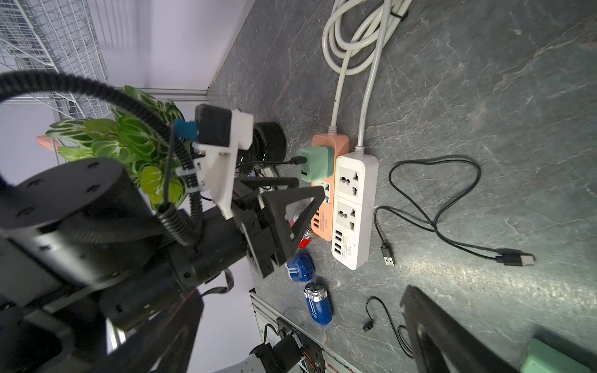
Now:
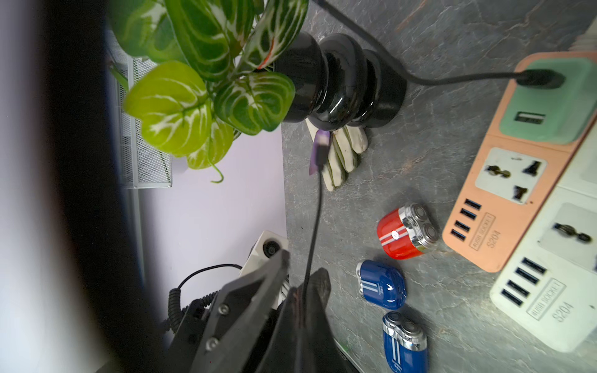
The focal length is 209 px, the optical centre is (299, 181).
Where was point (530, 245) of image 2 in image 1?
[335, 223]
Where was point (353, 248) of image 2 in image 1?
hidden
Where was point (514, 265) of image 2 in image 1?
[334, 235]
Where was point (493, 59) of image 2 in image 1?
[312, 130]
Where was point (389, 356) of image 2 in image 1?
[311, 312]
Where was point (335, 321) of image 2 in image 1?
[289, 307]
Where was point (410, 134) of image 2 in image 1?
[293, 169]
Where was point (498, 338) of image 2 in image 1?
[349, 276]
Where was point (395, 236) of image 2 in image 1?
hidden
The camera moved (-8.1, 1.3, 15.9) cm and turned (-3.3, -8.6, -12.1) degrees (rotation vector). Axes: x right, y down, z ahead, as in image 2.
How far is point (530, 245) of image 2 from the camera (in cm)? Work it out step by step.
In image 1: (335, 223)
Lens distortion: small
Corrected for the turn = (335, 223) rotated by (3.3, 8.6, 12.1) degrees = (359, 222)
Parallax in x = 359 − 530 = -171 px
Pixels from centre = 359 − 299 = 60 px
Depth = (focal length × move right − pixels from centre × move ahead) ÷ parallax = (209 × (-8.1) − 60 × 15.9) ÷ (-171) = (-1692.9 − 954) ÷ (-171) = -2646.9 ÷ (-171) = 15.5 cm
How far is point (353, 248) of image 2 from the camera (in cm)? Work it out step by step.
In image 1: hidden, so can't triangulate
Depth ≈ 37.4 cm
